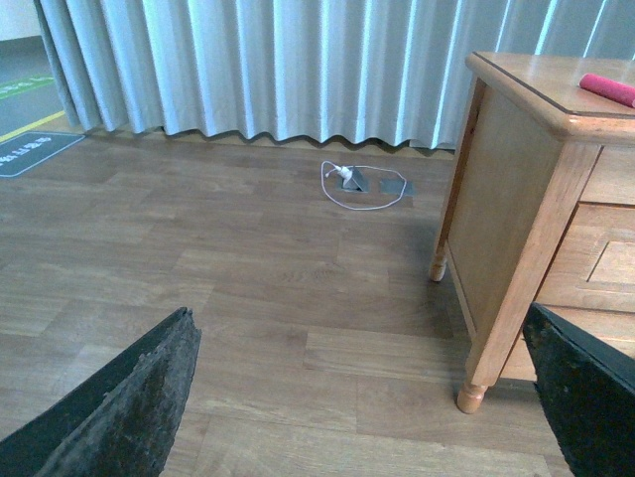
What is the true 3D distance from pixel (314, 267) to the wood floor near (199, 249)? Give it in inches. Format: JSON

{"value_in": 12}

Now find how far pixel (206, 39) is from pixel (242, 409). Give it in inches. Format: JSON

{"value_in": 56}

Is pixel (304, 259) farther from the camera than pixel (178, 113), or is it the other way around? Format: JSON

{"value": "pixel (178, 113)"}

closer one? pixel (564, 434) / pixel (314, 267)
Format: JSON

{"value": "pixel (564, 434)"}

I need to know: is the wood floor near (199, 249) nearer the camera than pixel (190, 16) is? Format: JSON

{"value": true}

